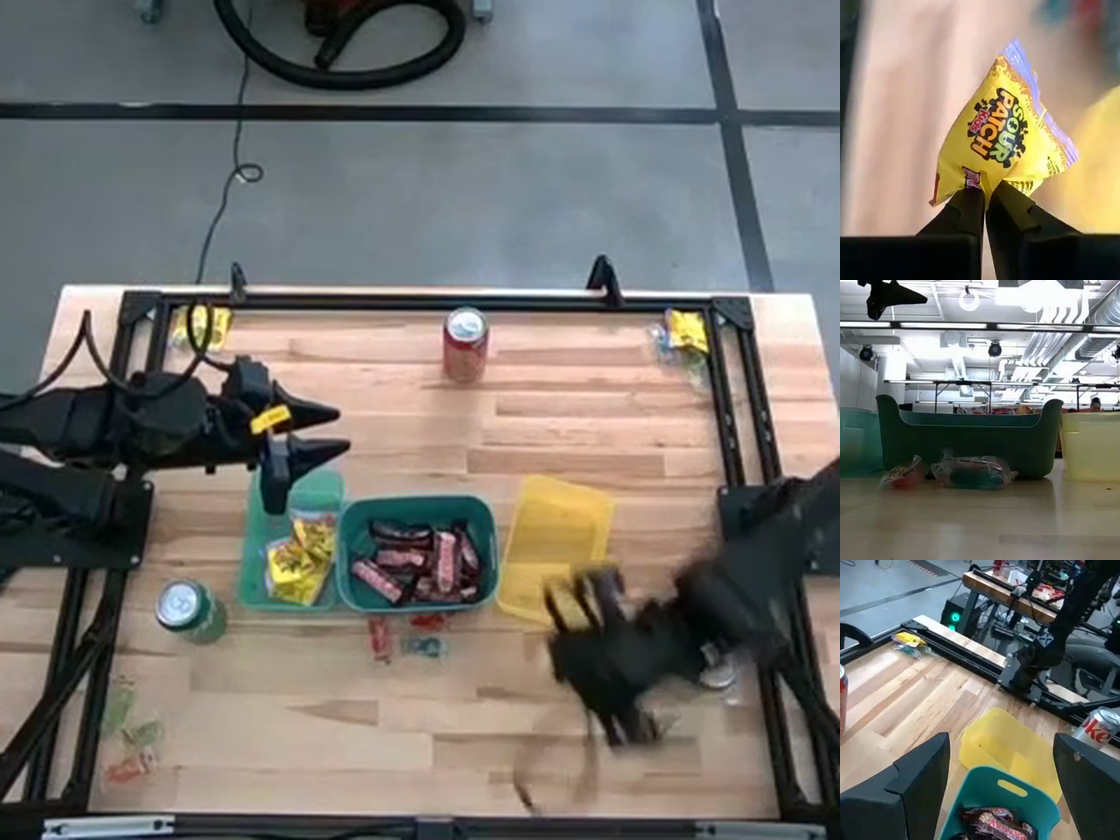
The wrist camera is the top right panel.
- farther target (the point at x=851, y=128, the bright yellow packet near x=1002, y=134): The point at x=851, y=128
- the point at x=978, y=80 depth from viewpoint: 26.9 cm
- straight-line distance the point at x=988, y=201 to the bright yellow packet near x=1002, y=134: 2.5 cm
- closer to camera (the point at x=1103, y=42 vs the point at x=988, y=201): The point at x=988, y=201
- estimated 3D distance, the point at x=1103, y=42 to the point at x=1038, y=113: 21.6 cm
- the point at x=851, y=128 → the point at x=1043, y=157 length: 23.7 cm
